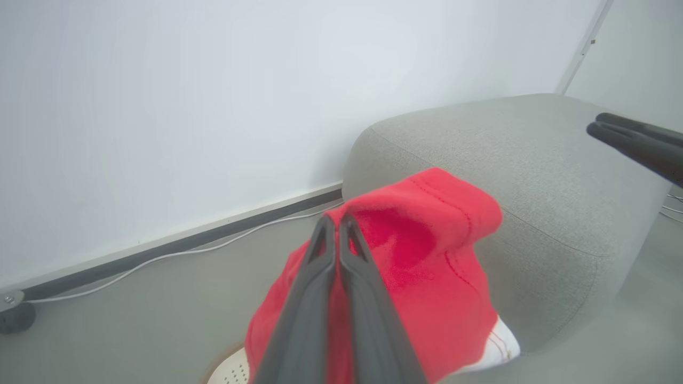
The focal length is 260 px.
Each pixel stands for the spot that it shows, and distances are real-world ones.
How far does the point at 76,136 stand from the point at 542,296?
31.38 inches

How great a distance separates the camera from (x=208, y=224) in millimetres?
691

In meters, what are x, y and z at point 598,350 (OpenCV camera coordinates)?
(0.492, 0.283, 0.466)

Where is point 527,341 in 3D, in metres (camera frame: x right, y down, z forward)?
(0.289, 0.217, 0.393)

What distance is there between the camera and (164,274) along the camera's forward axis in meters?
0.627

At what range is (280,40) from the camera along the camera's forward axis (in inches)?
20.93

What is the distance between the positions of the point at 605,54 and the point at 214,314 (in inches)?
60.50

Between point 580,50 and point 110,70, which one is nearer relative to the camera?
point 110,70

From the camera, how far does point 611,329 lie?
1.627ft

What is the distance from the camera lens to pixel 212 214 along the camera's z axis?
26.81 inches

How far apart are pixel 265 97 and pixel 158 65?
0.209 meters

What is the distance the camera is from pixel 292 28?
531 millimetres

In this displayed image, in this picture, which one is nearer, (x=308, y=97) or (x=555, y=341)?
(x=555, y=341)

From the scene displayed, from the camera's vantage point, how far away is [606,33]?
880mm

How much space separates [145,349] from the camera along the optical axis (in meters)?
0.486

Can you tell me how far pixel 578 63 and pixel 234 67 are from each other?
4.350ft

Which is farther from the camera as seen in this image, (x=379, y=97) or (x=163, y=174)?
(x=379, y=97)
